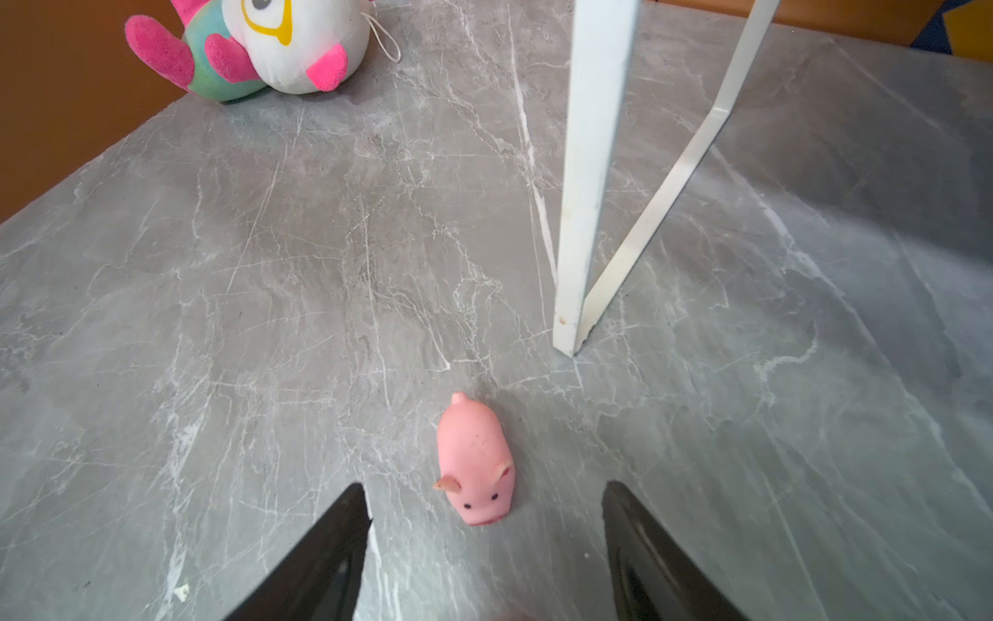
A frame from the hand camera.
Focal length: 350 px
Q1. how far is the rack leg off the gripper line vertically in the hand cam
A) up by 6.4 cm
B) down by 6.4 cm
A1. A

Q2. side-to-side offset of the rack leg from fingertips
A) right by 2.7 cm
B) left by 2.7 cm
A2. A

Q3. How far from the tips of my gripper is the pig?
A) 7.9 cm
B) 3.1 cm
C) 12.6 cm
D) 4.9 cm
A3. D

Q4. How far is the rack leg in front of your fingers, counting only the gripper's forward direction?
A) 3.6 cm
B) 2.5 cm
C) 1.7 cm
D) 5.4 cm
A4. A

